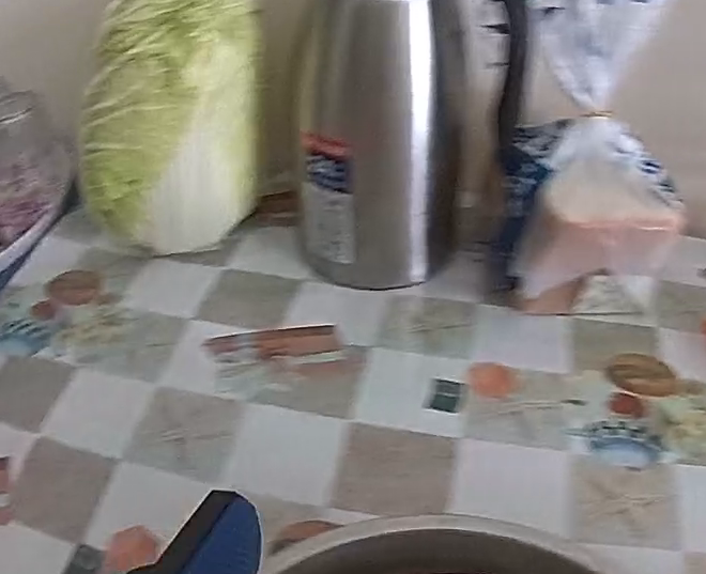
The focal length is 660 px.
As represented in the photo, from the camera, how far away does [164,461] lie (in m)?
0.377

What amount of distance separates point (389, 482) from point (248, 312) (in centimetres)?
17.4

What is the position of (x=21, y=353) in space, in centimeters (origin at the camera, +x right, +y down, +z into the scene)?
(-25.1, 4.5, 44.5)

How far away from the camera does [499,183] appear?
460mm

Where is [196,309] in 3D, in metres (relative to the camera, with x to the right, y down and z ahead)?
(-0.117, 0.016, 0.477)

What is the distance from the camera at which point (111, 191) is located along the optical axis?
45.0 centimetres

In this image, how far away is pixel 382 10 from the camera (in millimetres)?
381

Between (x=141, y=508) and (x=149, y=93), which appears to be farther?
(x=149, y=93)

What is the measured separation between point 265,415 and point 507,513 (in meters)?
0.159

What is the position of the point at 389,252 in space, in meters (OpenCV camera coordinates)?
(0.026, -0.024, 0.472)

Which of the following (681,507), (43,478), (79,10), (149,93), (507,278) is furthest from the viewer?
(79,10)

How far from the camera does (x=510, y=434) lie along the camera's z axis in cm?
38.3

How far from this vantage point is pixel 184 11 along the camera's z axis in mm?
400

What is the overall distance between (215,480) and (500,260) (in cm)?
23.9

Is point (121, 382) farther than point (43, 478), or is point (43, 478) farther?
point (121, 382)

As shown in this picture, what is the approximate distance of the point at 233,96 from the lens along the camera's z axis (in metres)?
0.436

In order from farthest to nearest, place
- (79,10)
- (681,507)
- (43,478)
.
(79,10)
(43,478)
(681,507)

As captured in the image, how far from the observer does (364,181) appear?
0.437 meters

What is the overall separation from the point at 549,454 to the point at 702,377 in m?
0.137

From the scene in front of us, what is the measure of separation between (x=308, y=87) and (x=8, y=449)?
1.015 ft

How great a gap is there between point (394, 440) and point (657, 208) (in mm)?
229

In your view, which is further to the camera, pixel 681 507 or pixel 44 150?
pixel 44 150

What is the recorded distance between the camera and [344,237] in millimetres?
470
